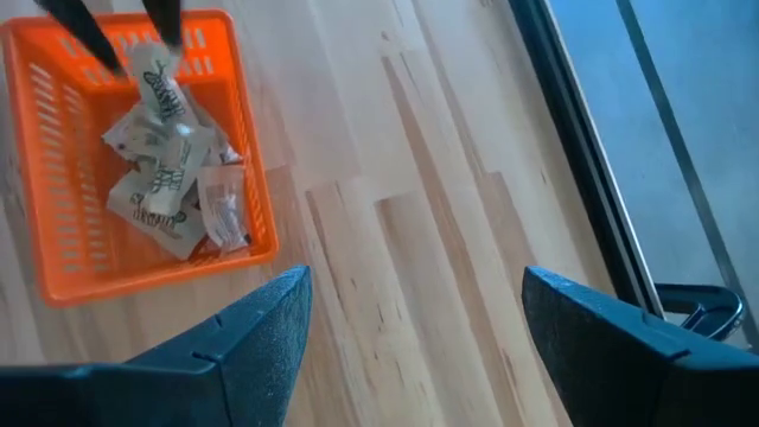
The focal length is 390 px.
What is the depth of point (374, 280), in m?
0.285
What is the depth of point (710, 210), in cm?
157.7
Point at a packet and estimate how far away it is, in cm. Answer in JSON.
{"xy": [219, 178], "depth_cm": 25.2}
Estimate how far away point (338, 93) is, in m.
0.301
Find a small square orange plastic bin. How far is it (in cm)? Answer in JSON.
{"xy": [101, 261], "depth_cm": 23.1}
